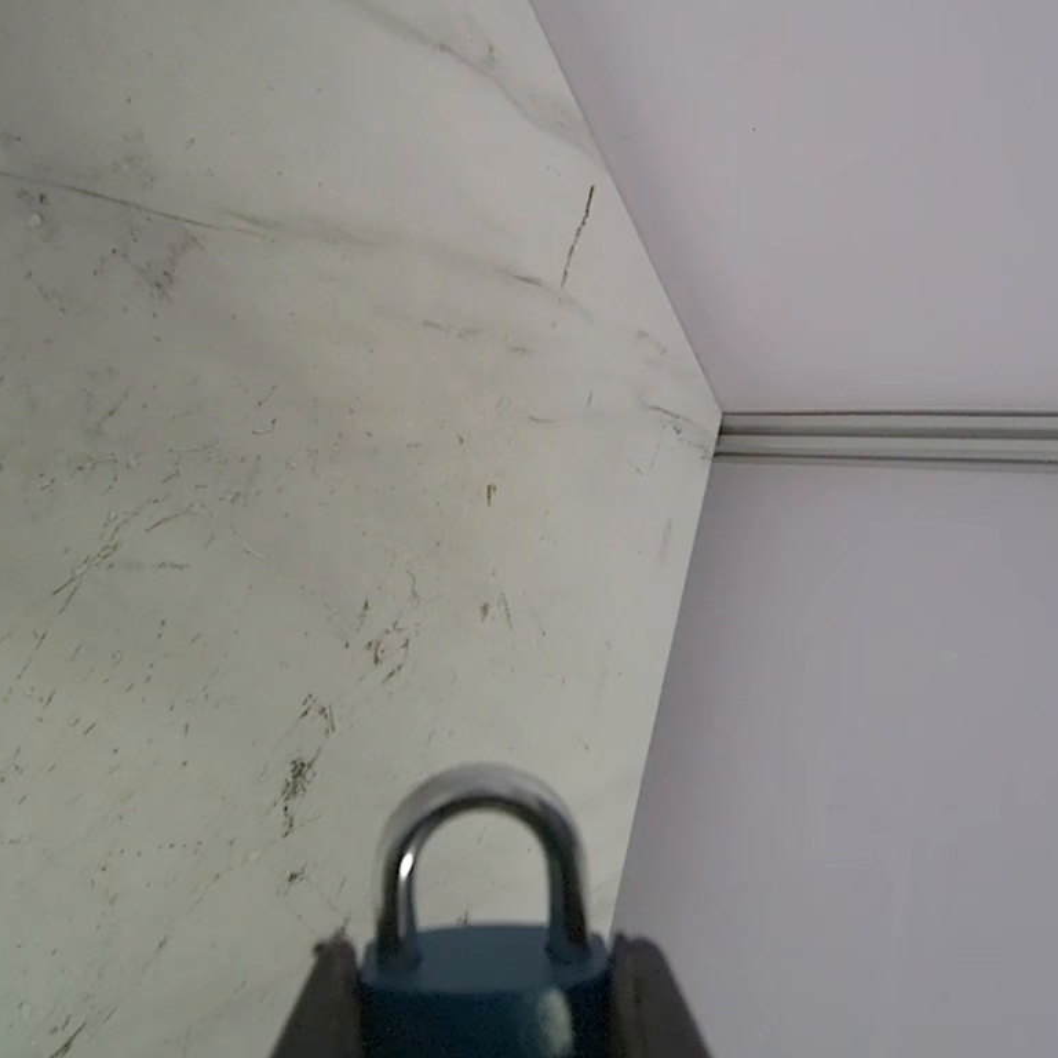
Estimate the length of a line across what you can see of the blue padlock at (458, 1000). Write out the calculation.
Real size ≈ 2.2 cm
Edges: (360, 1000), (608, 1000)
Apparent size = 608 − 360 = 248 px
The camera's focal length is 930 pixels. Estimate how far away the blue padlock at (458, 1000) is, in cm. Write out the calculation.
Distance = focal length × real size / apparent size = 930 × 2.2 / 248 = 8.3 cm
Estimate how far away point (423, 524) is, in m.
0.428
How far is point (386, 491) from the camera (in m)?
0.405
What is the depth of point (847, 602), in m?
0.717
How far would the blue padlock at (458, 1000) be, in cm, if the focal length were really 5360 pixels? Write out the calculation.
Distance = focal length × real size / apparent size = 5360 × 2.2 / 248 = 47.5 cm
